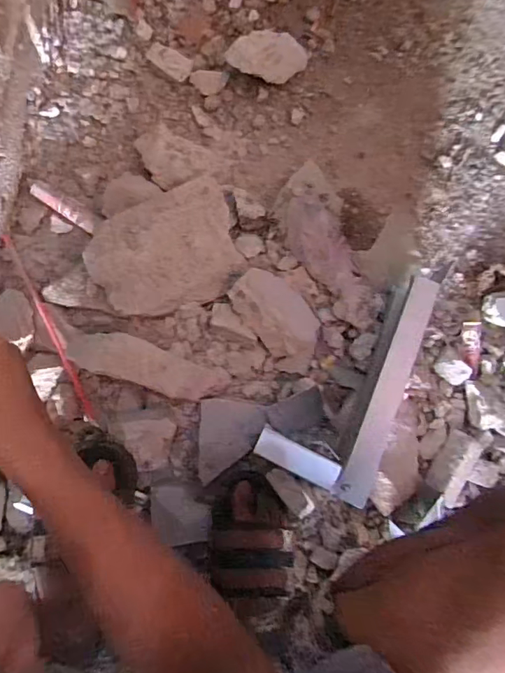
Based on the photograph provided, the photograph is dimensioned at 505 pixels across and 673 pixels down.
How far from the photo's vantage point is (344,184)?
26.90 inches

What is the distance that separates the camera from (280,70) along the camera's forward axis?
0.641 m

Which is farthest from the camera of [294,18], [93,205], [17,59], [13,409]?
[294,18]

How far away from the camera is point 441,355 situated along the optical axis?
0.687 metres

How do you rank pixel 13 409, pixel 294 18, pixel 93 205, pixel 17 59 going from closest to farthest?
1. pixel 13 409
2. pixel 17 59
3. pixel 93 205
4. pixel 294 18

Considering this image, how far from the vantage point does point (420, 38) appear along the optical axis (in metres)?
0.686

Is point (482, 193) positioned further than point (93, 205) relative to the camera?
Yes

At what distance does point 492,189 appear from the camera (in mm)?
736

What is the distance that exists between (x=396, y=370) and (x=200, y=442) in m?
0.266

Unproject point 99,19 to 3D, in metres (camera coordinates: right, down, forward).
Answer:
(-0.216, -0.449, 0.638)

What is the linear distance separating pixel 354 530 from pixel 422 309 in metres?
0.307

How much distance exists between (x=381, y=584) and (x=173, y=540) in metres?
0.318

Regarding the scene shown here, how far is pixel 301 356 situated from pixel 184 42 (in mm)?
479

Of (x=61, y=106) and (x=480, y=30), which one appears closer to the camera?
(x=61, y=106)

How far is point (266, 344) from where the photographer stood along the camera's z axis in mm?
625

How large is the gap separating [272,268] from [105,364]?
9.94 inches

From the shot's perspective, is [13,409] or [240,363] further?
[240,363]

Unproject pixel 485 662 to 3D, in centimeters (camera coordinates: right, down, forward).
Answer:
(14.4, 20.2, 32.1)

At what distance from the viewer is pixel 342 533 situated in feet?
2.170

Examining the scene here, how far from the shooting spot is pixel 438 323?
0.698 meters

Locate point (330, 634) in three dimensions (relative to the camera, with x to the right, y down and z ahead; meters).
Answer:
(0.058, 0.227, 0.385)

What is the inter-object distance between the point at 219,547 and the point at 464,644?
34.5 cm

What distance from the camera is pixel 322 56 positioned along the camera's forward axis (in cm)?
68.3
